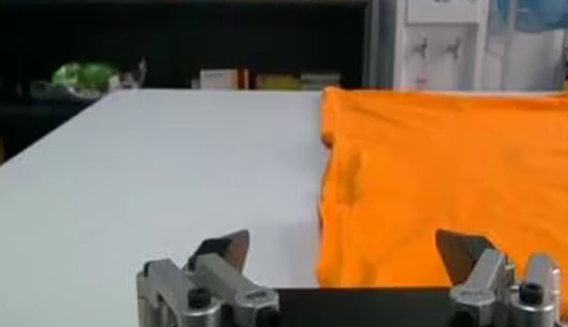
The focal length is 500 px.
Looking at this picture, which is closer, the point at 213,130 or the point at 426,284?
the point at 426,284

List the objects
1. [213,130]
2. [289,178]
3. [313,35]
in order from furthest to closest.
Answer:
[313,35]
[213,130]
[289,178]

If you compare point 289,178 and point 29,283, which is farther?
point 289,178

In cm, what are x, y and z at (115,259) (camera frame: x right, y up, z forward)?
(-10.3, -5.8, 32.4)

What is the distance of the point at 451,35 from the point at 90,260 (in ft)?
4.763

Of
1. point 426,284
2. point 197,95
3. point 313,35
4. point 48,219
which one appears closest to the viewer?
point 426,284

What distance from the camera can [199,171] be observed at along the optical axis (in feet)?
1.462

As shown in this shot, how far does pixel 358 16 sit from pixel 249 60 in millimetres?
445

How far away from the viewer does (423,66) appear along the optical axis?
1.585 meters

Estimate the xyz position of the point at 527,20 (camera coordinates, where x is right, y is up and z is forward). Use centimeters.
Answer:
(80.7, 47.0, 156.6)

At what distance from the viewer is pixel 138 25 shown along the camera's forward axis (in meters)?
1.898

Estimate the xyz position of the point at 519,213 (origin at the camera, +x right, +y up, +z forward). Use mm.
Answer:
(171, -36, 353)

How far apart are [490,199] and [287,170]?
0.170m

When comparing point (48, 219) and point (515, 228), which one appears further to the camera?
point (48, 219)

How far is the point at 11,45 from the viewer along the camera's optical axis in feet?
6.432

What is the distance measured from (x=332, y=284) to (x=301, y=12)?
1.675 metres

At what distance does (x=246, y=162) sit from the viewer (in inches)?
18.15

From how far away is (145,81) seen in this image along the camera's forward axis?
1980 mm

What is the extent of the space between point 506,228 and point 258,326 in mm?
239

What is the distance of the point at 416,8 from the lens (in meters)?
1.482

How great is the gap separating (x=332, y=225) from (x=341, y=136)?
184mm

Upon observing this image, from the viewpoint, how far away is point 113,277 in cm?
30.7

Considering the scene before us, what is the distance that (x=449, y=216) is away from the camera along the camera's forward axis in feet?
1.157
